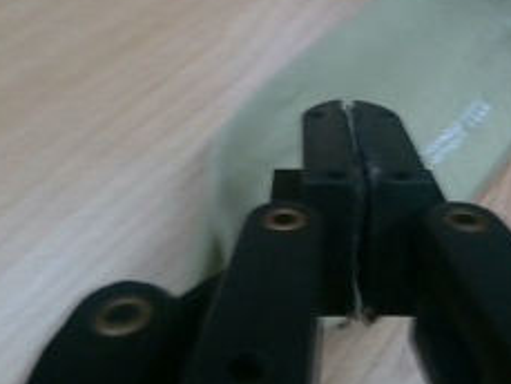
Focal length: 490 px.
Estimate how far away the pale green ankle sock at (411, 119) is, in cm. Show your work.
Actual span ~ 8.1 cm
Opposite edges: (331, 35), (479, 189)
Span in the image = sqrt((479 - 331)**2 + (189 - 35)**2) = 214 px
Distance = focal length * actual span / span in the image = 490 * 8.1 / 214 = 18.5 cm
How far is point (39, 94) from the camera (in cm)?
18.0
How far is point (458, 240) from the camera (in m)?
0.070
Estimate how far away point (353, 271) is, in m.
0.082
